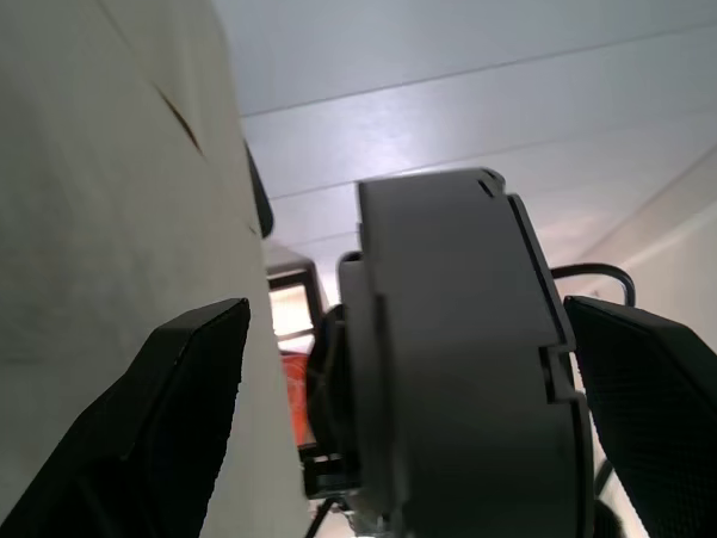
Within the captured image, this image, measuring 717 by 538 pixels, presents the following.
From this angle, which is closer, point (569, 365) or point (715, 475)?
point (715, 475)

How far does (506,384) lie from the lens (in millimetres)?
83

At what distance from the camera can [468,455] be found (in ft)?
0.265

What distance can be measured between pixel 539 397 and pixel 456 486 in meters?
0.021

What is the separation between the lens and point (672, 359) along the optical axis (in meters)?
0.069

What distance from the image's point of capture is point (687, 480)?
6.5cm

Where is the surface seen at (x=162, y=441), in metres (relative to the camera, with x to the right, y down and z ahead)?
(-0.026, 0.023, 0.063)

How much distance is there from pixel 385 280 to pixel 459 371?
0.022m

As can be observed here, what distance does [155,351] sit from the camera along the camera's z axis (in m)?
0.072

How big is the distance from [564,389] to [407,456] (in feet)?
0.100

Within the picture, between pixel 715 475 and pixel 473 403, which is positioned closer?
pixel 715 475

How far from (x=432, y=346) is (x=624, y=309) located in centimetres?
3.5

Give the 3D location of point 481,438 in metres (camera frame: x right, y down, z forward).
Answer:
(0.021, 0.029, 0.081)

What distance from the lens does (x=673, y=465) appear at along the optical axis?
0.068 metres

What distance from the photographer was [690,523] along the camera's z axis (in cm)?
6.5

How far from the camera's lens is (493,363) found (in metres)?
0.084

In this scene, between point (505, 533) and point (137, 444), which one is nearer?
point (137, 444)

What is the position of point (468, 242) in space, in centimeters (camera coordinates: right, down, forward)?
(2.2, -0.5, 9.5)

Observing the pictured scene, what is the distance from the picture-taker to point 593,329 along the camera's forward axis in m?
0.083

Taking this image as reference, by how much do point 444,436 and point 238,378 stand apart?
1.68 inches

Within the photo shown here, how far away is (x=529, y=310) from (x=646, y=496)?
0.035 m
